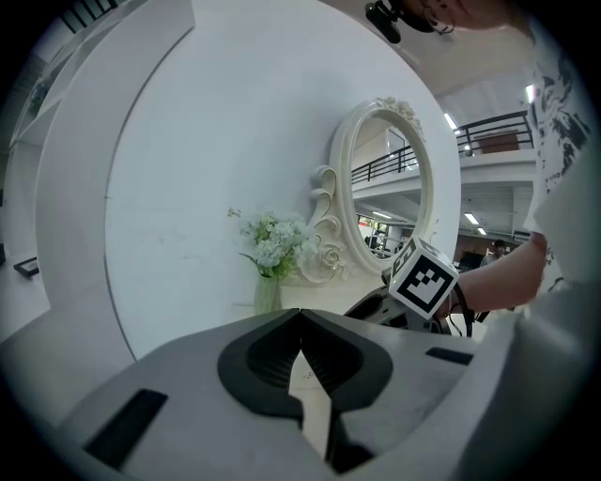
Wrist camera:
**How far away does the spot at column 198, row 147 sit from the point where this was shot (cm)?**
28.7 centimeters

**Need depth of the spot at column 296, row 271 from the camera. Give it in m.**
0.363 meters

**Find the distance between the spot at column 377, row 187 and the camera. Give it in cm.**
358.0 centimeters

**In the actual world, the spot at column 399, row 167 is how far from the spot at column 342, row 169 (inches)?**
171.1 inches

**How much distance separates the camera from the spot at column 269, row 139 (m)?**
0.331 meters

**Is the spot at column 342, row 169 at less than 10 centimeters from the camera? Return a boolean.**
false

